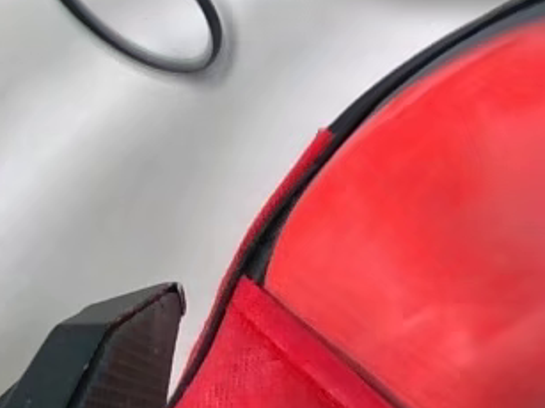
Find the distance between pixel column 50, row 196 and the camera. 301 mm
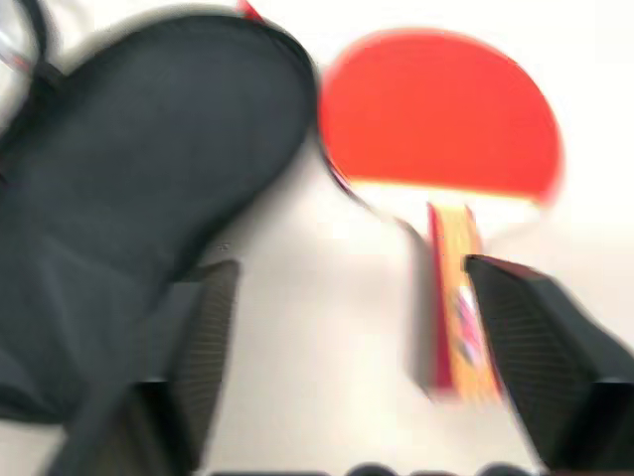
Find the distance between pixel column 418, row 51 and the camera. 297 mm
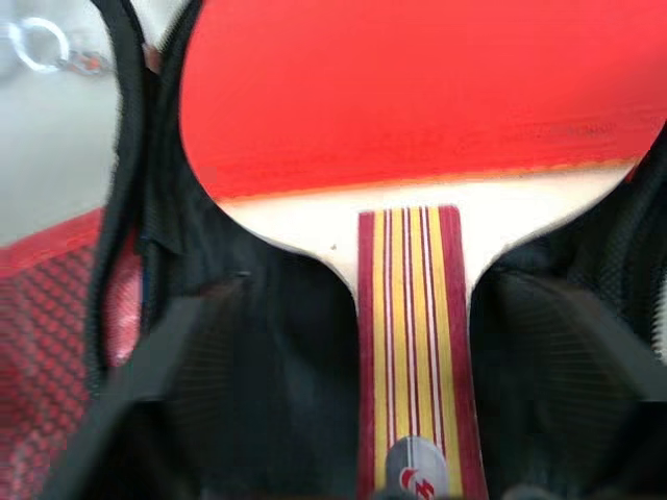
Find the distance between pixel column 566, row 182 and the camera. 105 mm
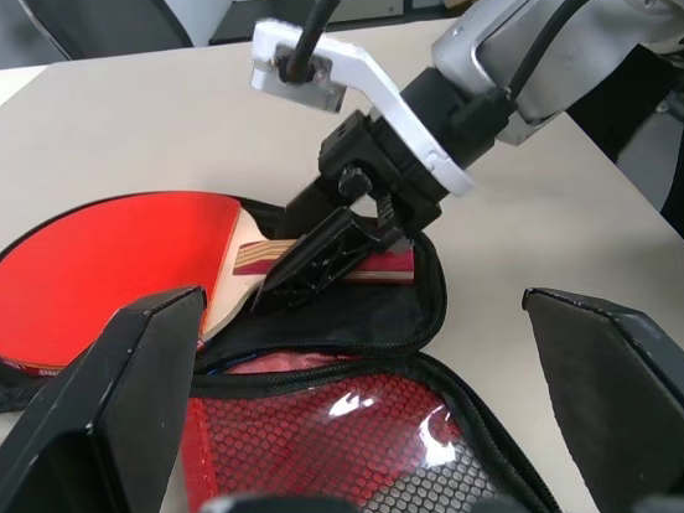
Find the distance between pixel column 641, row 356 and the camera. 69 mm
